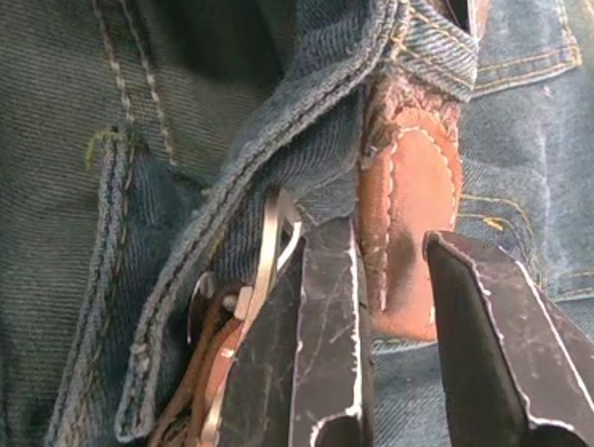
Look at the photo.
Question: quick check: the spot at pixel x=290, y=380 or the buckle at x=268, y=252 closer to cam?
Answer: The spot at pixel x=290, y=380.

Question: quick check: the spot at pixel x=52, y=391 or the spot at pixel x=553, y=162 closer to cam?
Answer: The spot at pixel x=52, y=391.

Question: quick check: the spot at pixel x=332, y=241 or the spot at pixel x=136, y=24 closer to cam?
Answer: The spot at pixel x=332, y=241.

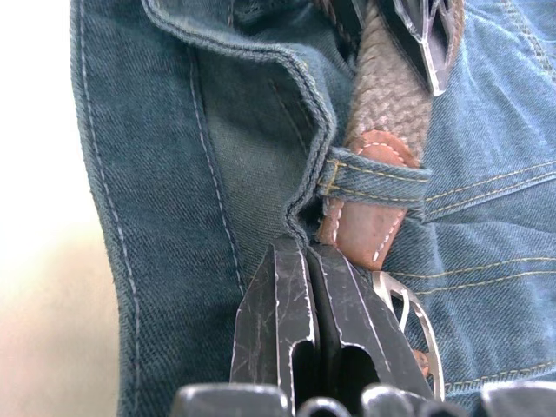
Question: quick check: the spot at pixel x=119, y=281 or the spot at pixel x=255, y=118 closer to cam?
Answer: The spot at pixel x=119, y=281.

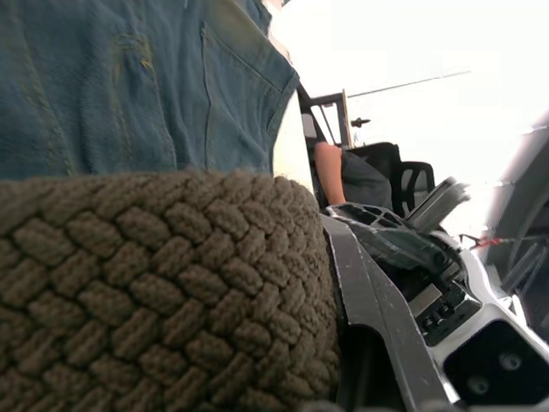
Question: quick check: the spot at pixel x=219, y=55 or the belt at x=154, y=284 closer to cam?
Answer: The belt at x=154, y=284.

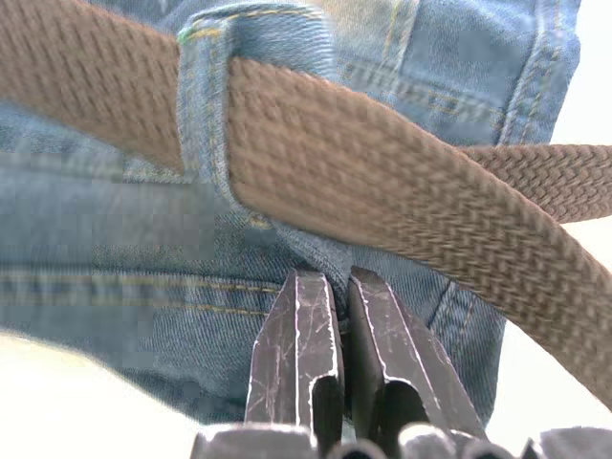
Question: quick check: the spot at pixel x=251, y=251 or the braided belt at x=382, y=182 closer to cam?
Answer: The braided belt at x=382, y=182.

